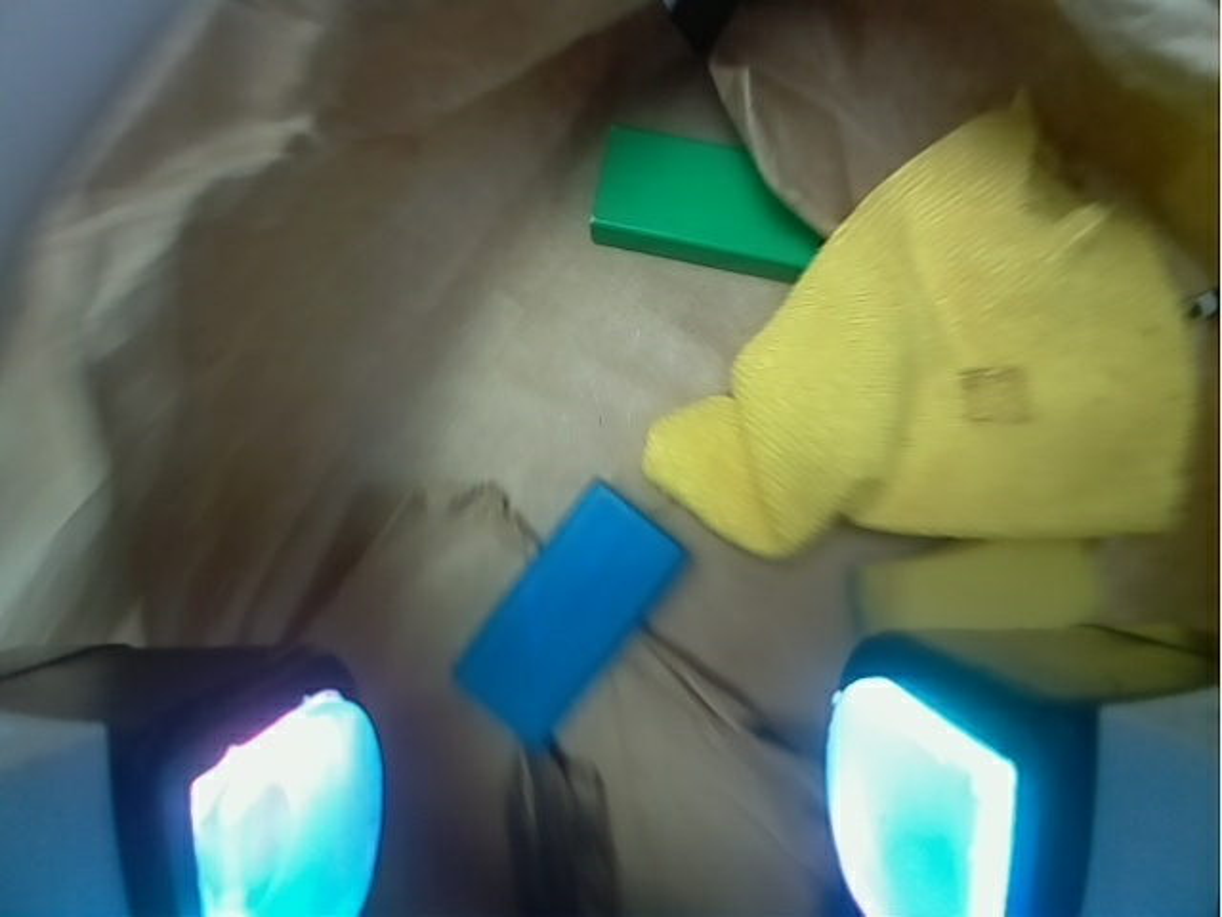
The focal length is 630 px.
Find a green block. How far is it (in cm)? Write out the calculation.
Pixel: (680, 199)
Endpoints: (699, 262), (723, 146)
Span in pixels = √((723 − 699)² + (262 − 146)²) = 118 px
Real span ≈ 3.1 cm
Distance = focal length × real span ÷ span in pixels = 630 × 3.1 ÷ 118 = 16.6 cm
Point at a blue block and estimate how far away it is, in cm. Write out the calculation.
Pixel: (608, 562)
Endpoints: (493, 713), (644, 516)
Span in pixels = √((644 − 493)² + (713 − 516)²) = 248 px
Real span ≈ 6.2 cm
Distance = focal length × real span ÷ span in pixels = 630 × 6.2 ÷ 248 = 15.8 cm
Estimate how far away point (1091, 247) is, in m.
0.144
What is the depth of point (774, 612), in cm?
17.0
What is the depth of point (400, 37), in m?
0.110
